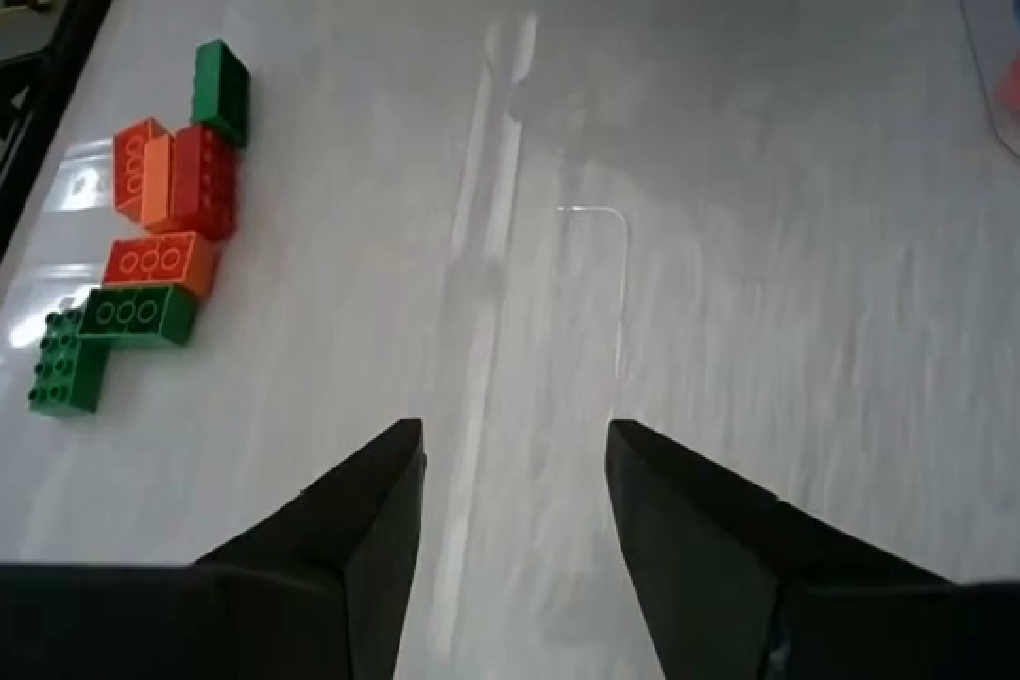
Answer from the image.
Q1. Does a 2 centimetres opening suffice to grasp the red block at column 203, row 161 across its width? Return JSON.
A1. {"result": false}

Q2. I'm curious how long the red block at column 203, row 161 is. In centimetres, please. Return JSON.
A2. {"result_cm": 6.7}

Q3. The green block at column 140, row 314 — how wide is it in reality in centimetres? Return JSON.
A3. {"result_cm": 3.4}

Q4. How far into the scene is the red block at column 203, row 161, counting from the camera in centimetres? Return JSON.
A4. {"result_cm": 35.9}

